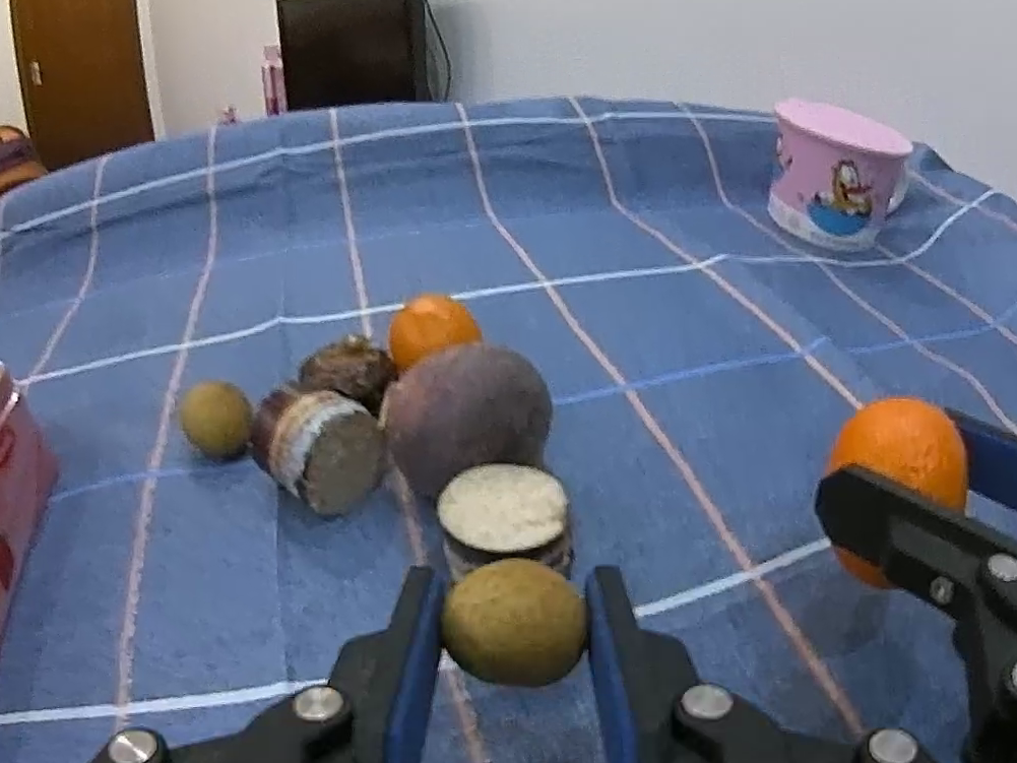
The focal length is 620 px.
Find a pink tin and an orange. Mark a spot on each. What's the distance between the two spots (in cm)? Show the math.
Pink tin: pixel (837, 182), depth ≈ 34.1 cm
Orange: pixel (431, 324), depth ≈ 22.3 cm
Offset across the image ≈ 27.0 cm
Depth offset = 34.1 − 22.3 = 11.8 cm
Distance = √(offset across the image² + depth offset²) = √(27.0² + 11.8²) = 29.5 cm
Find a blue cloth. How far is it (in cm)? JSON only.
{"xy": [702, 352], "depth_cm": 25.6}
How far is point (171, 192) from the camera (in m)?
0.35
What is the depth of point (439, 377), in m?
0.17
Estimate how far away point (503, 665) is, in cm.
10.5
